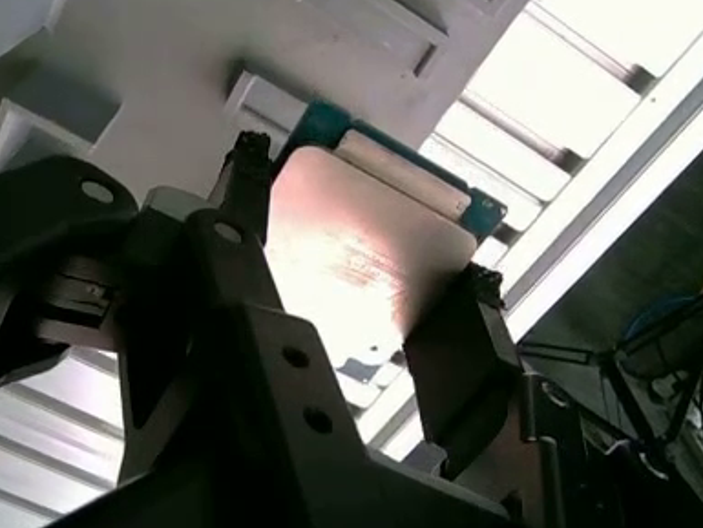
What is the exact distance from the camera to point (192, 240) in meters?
0.104

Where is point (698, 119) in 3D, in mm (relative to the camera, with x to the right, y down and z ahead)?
(137, -57, 298)

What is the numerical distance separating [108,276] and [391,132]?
198 millimetres

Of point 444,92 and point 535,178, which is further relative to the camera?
point 535,178

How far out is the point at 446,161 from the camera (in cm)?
30.4

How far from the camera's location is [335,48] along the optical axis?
0.268 m

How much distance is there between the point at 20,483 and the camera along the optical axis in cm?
38.9

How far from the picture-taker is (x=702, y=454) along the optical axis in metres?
1.143

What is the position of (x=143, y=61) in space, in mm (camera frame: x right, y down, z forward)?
(-78, -76, 268)

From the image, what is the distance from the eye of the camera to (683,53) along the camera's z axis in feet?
0.934

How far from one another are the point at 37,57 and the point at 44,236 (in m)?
0.205

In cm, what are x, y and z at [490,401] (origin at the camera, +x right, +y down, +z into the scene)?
(2.3, 2.3, 12.4)

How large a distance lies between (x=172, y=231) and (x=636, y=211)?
254mm

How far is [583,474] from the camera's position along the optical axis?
98mm

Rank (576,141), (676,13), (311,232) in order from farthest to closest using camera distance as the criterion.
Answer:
(576,141), (676,13), (311,232)

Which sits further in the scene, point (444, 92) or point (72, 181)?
point (444, 92)

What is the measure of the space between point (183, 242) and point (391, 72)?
18.5cm

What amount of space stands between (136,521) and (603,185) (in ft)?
0.924

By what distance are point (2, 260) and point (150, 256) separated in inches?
0.95

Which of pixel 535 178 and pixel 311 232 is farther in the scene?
pixel 535 178

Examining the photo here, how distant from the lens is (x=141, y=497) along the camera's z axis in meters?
0.069

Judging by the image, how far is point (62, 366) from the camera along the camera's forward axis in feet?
1.138

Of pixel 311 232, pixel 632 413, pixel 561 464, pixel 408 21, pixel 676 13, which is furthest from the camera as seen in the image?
pixel 632 413
